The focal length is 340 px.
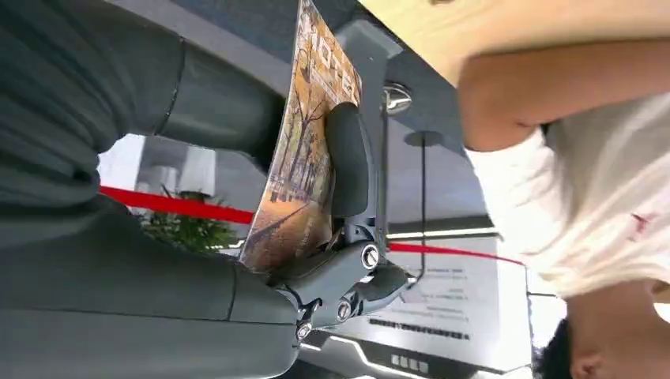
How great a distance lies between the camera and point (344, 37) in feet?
4.678
